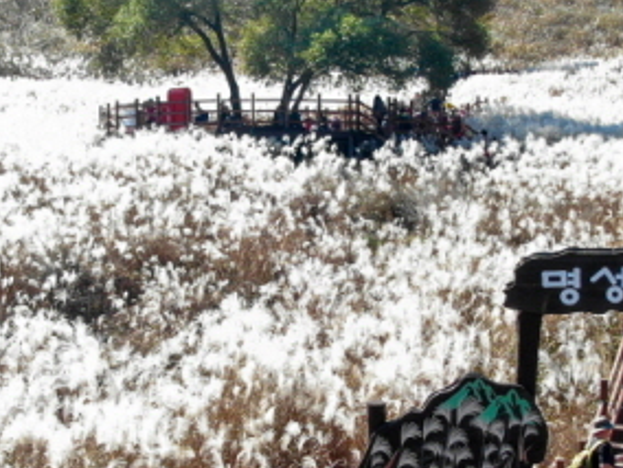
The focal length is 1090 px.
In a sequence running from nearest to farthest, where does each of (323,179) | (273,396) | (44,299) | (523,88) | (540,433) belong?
(540,433), (273,396), (44,299), (323,179), (523,88)

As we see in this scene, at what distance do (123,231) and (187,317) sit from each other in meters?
4.17

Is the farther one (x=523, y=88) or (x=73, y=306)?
(x=523, y=88)

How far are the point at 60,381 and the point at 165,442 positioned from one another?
3265mm

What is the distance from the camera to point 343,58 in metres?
31.3

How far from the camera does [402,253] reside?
19.2 meters

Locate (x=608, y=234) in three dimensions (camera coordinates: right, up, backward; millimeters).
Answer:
(5582, -20, -20655)

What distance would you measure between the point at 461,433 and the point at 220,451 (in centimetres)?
277

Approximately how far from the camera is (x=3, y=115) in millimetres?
34315

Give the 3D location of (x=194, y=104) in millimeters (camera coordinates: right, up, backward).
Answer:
(-3867, 4210, -35797)

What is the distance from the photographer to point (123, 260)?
19851 millimetres

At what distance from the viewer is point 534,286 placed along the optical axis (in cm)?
975

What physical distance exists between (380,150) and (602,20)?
144 ft

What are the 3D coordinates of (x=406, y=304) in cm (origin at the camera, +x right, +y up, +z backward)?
(133, -100, -1527)

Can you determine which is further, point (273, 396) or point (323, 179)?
point (323, 179)

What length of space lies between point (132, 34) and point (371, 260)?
51.2 ft

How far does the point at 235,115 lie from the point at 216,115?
1938mm

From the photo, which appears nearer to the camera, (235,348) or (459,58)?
(235,348)

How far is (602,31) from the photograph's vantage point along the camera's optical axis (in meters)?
64.6

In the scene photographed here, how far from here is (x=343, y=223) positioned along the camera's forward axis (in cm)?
2247

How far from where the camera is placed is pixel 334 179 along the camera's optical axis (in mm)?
25326

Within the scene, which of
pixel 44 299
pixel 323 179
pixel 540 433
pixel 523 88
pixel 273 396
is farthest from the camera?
pixel 523 88

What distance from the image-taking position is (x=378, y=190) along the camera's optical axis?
24.9 metres
